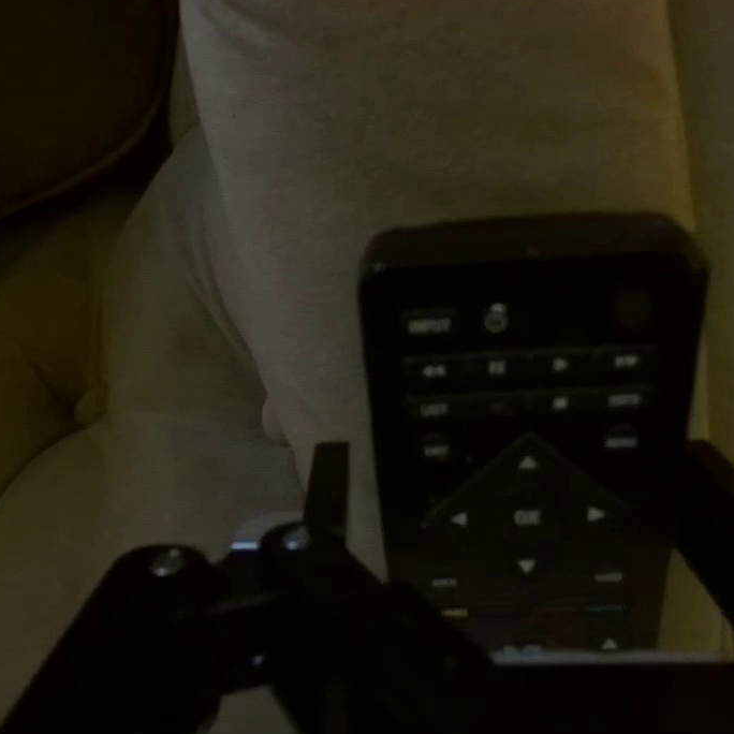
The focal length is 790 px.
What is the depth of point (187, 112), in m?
0.360
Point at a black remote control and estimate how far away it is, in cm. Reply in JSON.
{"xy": [530, 313], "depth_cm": 13.5}
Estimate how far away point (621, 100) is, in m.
0.144
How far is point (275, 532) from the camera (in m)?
0.122
